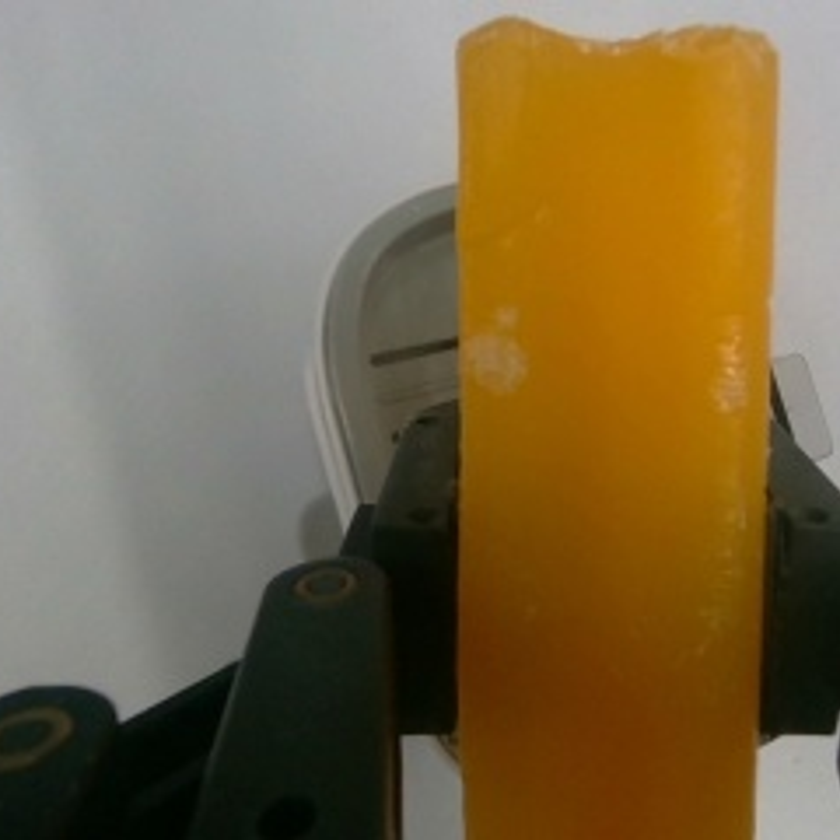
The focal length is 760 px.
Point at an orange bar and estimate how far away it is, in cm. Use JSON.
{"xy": [617, 131], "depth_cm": 6.7}
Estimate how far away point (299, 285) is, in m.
0.198
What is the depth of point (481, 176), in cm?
7.0
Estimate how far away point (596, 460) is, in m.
0.070
